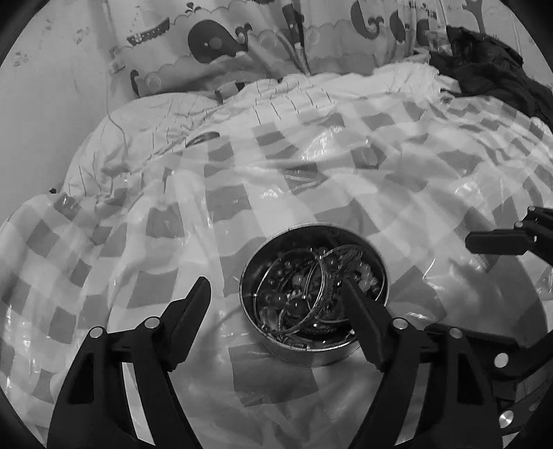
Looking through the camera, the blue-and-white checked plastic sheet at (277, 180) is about 288mm away.
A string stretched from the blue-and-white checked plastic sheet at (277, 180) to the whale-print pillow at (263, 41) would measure 777mm.
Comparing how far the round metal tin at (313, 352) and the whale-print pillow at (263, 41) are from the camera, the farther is the whale-print pillow.
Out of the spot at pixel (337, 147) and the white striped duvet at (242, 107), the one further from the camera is the white striped duvet at (242, 107).
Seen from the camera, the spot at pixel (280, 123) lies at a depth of 474mm.
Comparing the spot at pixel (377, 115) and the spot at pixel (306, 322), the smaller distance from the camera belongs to the spot at pixel (306, 322).
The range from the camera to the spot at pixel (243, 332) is 149mm.
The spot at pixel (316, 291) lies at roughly 137mm from the camera.
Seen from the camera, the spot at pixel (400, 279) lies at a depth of 149mm.
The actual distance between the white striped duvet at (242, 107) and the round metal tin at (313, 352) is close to 691mm.
